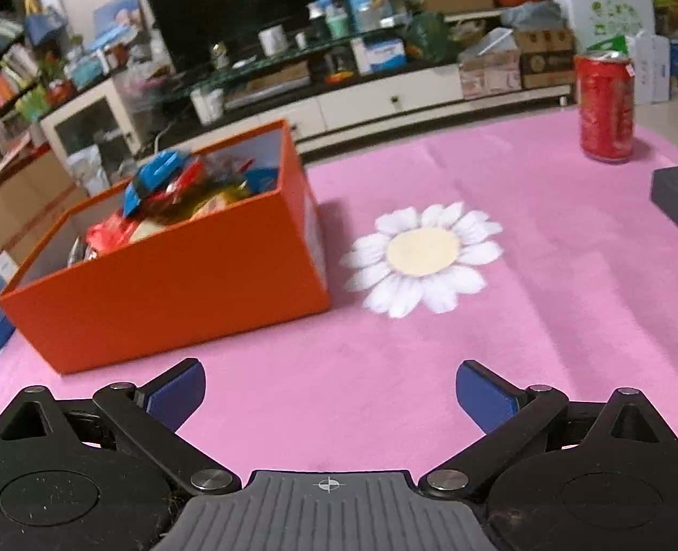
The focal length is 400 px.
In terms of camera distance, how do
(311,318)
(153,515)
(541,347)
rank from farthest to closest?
(311,318), (541,347), (153,515)

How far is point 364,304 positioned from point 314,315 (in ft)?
0.126

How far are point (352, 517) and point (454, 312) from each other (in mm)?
227

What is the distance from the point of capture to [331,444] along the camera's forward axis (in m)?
0.213

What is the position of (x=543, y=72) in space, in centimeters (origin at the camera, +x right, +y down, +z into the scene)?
(86.1, -84.3, 136.6)

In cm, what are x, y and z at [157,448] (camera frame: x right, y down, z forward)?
(-3.4, 3.3, 6.5)

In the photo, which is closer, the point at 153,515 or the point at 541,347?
the point at 153,515

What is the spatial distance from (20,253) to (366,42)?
158.9 cm

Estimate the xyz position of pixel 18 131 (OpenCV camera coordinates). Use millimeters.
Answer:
(-1864, -829, 1665)

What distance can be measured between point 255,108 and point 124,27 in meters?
1.008

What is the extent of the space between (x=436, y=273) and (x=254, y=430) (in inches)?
6.83

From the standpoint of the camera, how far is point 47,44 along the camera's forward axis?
146.8cm

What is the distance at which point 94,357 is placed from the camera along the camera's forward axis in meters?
0.308

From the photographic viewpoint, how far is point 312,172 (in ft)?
1.672

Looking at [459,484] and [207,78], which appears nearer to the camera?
[459,484]

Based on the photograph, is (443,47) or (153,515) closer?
(153,515)

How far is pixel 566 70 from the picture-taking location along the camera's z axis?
1352 mm

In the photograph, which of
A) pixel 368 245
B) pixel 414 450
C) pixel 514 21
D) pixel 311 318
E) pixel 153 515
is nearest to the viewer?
pixel 153 515

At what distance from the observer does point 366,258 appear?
0.339 meters

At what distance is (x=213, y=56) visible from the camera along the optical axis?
147.8cm

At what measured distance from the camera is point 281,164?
0.896ft

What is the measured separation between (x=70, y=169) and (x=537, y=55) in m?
2.115

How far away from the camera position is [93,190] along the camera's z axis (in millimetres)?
1602
